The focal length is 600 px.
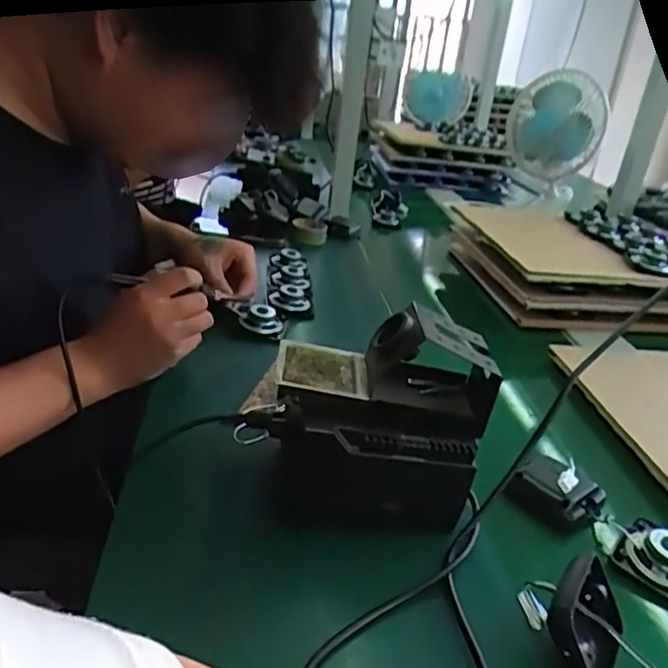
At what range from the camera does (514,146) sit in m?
1.37

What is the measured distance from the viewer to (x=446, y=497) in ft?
1.53

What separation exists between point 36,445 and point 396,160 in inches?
45.17

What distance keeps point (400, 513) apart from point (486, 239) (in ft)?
1.94

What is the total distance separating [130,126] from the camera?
0.57 meters

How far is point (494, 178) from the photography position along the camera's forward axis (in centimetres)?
156.4

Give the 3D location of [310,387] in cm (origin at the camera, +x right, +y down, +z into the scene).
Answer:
(-1.8, 3.9, 44.1)

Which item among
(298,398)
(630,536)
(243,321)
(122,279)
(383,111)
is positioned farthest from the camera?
(383,111)

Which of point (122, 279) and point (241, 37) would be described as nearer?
point (241, 37)

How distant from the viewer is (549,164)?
4.298ft

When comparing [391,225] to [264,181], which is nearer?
[264,181]

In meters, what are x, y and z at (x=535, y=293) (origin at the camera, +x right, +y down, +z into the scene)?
(0.278, -0.056, 0.824)

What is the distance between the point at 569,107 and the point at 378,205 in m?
0.42

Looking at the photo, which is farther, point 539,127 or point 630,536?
point 539,127

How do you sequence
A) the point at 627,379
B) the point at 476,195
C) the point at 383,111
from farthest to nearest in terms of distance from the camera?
the point at 383,111
the point at 476,195
the point at 627,379

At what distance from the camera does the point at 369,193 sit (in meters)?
1.52

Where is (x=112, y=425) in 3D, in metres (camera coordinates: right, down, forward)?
(-0.236, 0.098, 0.637)

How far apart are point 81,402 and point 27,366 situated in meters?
0.07

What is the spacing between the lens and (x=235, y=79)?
1.694 feet

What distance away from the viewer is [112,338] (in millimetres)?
611

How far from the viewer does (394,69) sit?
209.4 cm

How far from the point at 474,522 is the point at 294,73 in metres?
0.48

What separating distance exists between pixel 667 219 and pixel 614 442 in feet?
2.59
